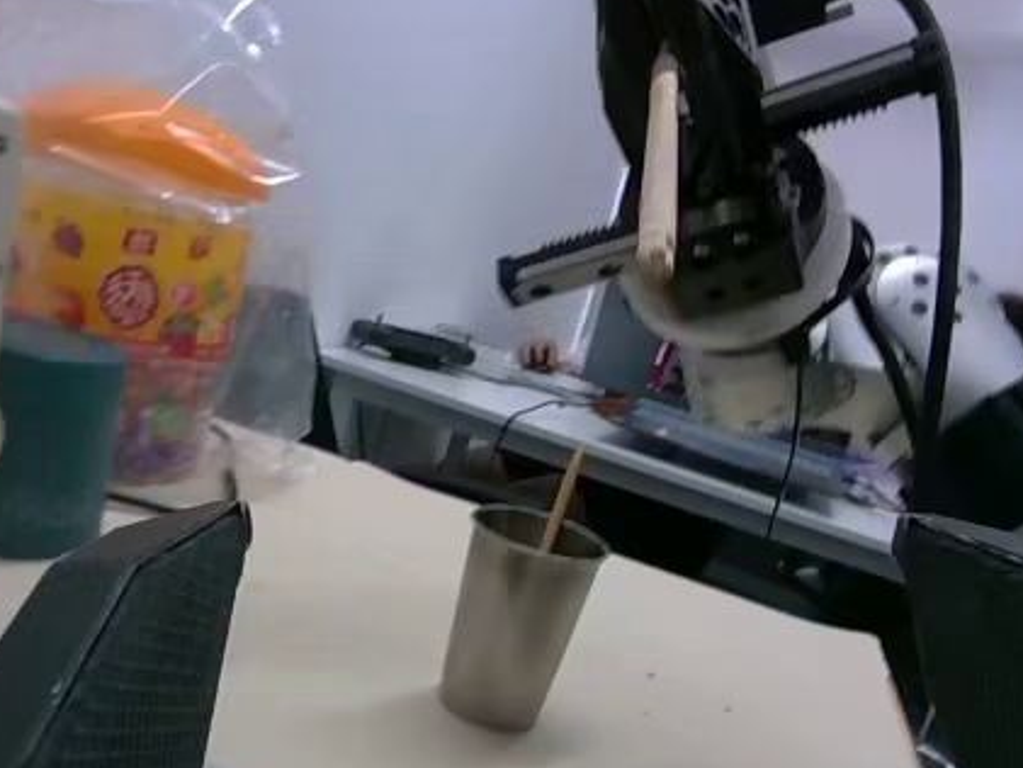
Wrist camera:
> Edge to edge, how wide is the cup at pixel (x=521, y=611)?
Roughly 50 mm.
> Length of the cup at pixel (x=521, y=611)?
Roughly 94 mm.
